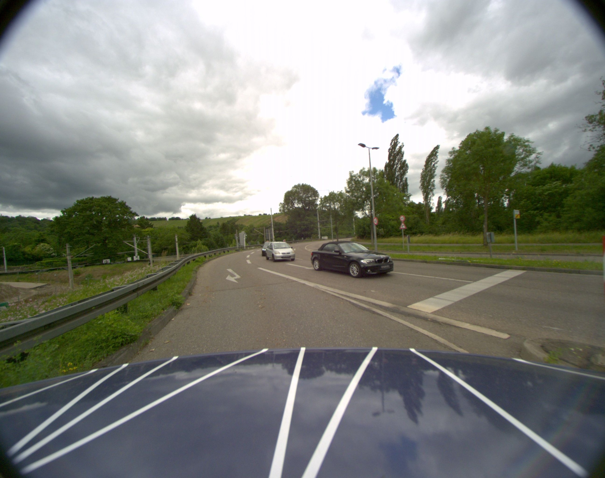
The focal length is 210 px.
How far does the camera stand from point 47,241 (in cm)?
7648

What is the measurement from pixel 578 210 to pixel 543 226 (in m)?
3.14

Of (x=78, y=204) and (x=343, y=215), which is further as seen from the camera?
(x=78, y=204)

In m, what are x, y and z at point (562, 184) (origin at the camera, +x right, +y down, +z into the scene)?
(37.07, -8.17, 30.39)

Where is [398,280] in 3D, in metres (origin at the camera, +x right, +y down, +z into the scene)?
(3.55, 1.46, 7.97)

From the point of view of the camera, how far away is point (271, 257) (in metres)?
16.3

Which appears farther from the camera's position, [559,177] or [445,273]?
[559,177]

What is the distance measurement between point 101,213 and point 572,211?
304ft

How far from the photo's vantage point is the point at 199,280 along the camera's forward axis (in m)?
9.73

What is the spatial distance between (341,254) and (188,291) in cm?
648

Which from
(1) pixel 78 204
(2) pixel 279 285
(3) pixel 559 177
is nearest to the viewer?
(2) pixel 279 285

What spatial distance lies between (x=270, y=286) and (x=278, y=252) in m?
7.80

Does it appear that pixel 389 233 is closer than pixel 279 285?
No

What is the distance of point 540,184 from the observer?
31409 millimetres

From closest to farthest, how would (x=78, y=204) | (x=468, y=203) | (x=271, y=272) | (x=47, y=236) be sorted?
(x=271, y=272), (x=468, y=203), (x=78, y=204), (x=47, y=236)

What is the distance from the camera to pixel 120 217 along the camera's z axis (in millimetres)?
58003

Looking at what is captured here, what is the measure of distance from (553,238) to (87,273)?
7478 centimetres

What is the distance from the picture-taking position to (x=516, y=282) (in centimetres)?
696

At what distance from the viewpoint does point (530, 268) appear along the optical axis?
8.28m

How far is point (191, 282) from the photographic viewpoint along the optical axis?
849cm

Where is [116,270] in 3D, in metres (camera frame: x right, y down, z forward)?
(-41.66, 6.38, 47.36)

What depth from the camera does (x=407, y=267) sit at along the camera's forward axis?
11.2 meters

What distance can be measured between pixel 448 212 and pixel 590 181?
23961 mm
